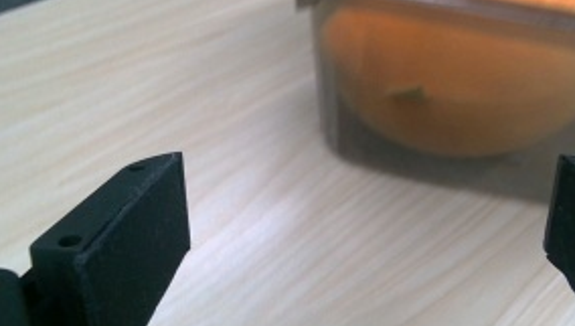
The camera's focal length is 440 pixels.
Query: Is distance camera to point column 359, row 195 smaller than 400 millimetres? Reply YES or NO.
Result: YES.
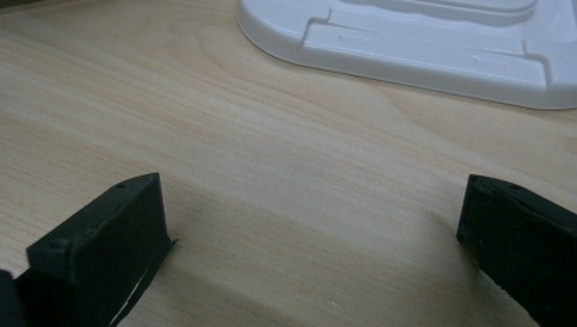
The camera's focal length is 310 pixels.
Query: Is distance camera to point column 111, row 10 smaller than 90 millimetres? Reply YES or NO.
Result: NO.
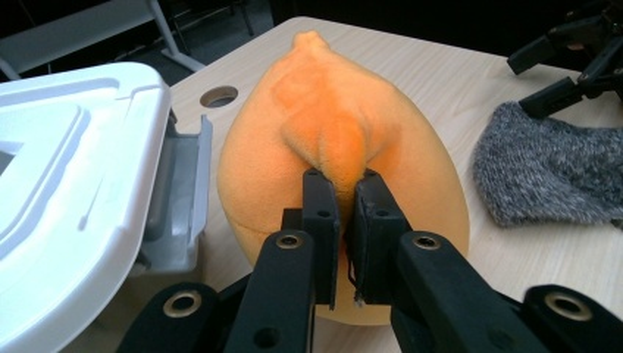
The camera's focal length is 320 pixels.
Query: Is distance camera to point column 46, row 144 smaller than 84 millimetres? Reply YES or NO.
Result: NO.
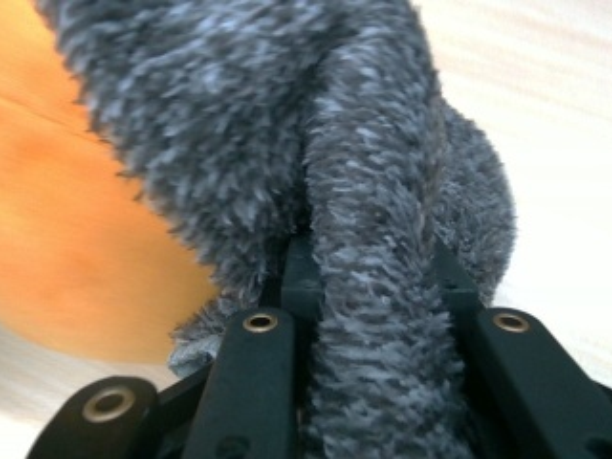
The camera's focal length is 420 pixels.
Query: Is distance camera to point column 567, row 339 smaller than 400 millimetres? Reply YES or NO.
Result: YES.
